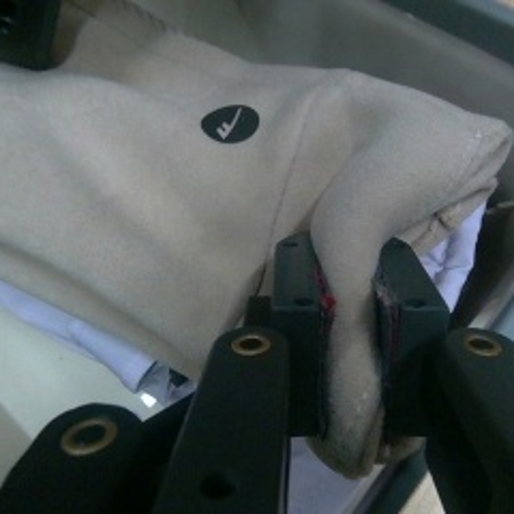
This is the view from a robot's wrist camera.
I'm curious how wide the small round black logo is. Roughly 1.6 cm.
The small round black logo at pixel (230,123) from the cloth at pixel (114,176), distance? Roughly 3.3 cm.
